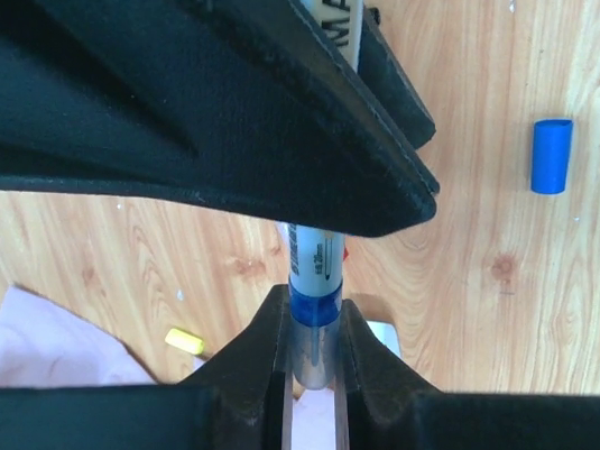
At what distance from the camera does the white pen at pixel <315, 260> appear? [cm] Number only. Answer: 9.2
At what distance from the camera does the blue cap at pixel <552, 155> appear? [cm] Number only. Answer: 20.7
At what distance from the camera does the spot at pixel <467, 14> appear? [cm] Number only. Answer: 21.3
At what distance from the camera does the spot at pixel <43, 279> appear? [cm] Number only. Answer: 47.8
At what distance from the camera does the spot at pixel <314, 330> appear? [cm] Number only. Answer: 10.9
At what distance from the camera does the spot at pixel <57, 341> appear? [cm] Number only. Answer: 50.5
